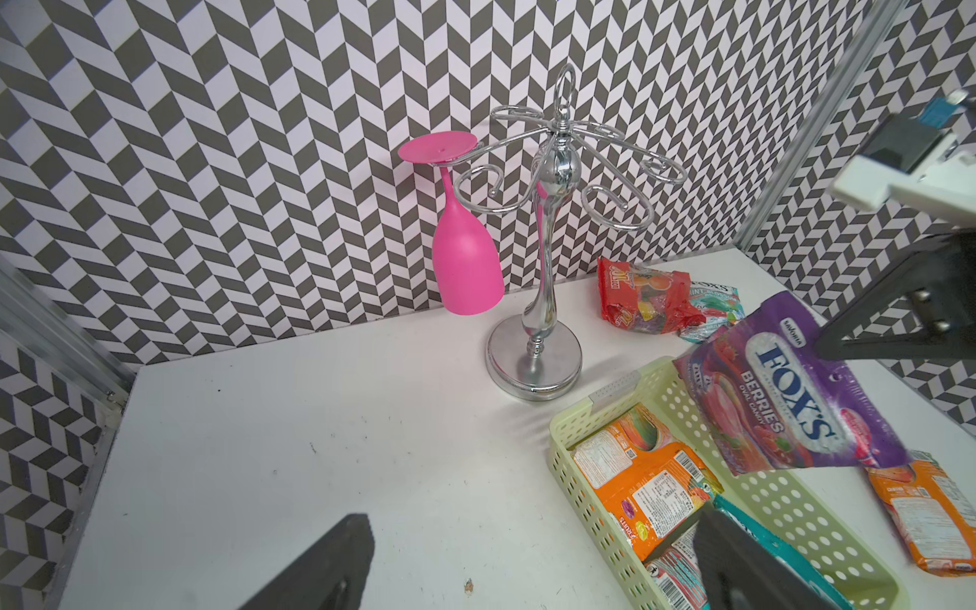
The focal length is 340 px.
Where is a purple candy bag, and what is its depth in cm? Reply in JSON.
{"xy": [788, 409], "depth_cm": 28.8}
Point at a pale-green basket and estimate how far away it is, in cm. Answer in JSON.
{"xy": [770, 494], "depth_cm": 37.5}
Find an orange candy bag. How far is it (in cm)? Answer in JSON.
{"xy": [645, 473], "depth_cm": 42.5}
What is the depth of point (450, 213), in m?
0.363
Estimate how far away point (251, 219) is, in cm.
39.7
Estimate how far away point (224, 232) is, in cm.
39.5
